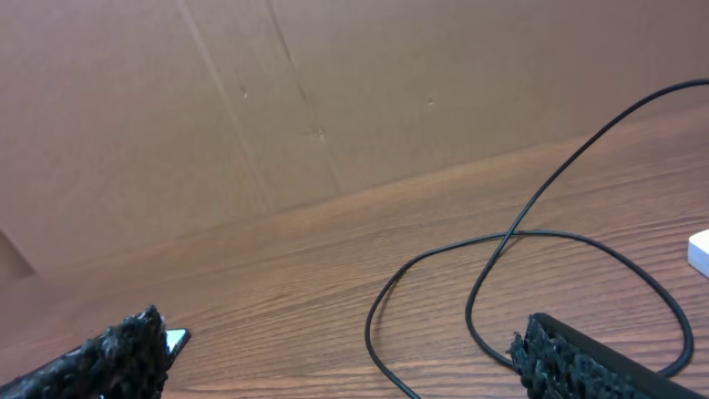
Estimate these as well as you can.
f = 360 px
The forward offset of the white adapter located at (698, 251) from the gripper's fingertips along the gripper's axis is 167 mm.
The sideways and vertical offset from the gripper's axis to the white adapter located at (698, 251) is 270 mm to the right and 82 mm down.
